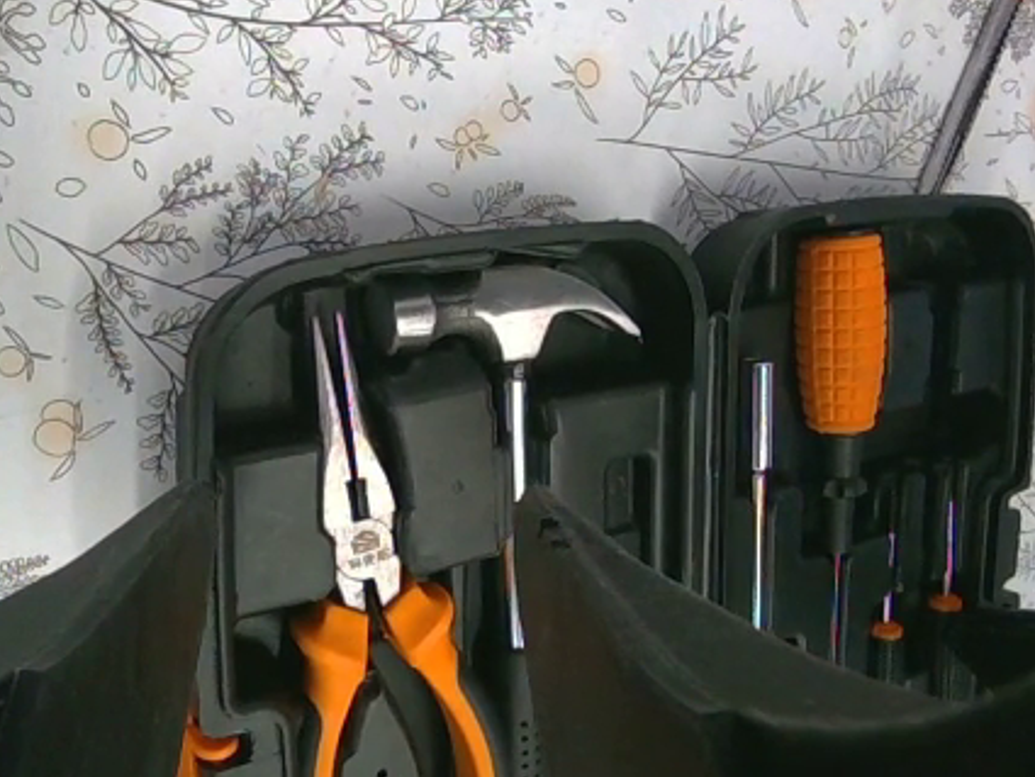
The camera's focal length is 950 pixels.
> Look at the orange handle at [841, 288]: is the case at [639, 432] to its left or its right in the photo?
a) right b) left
b
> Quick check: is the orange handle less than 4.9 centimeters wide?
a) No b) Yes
b
